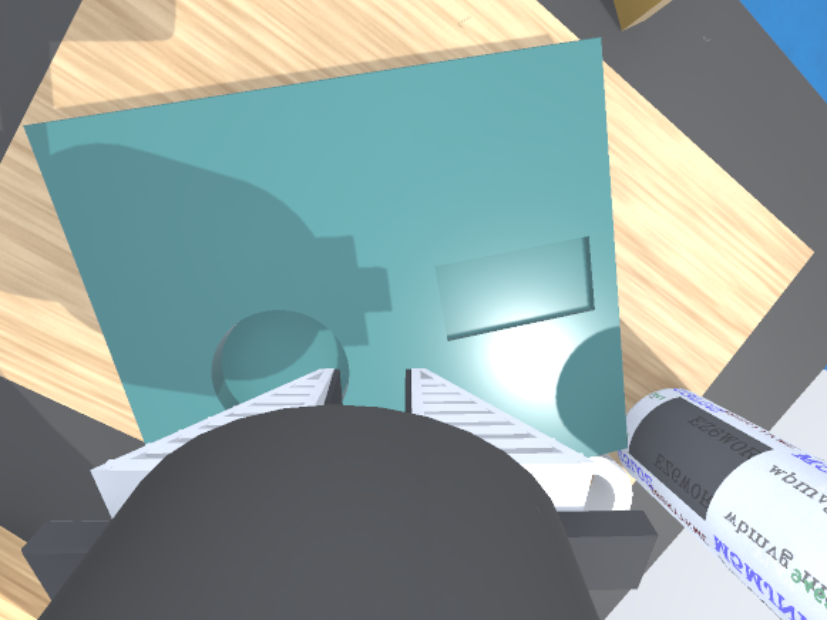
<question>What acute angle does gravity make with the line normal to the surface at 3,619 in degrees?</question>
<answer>0</answer>
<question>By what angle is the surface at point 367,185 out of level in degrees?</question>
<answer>0</answer>
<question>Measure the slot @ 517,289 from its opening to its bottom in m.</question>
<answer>0.003</answer>
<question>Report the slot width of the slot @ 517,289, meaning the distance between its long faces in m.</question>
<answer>0.030</answer>
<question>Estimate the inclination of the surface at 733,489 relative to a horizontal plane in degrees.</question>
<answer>90</answer>
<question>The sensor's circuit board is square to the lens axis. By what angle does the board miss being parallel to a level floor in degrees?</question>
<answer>14</answer>
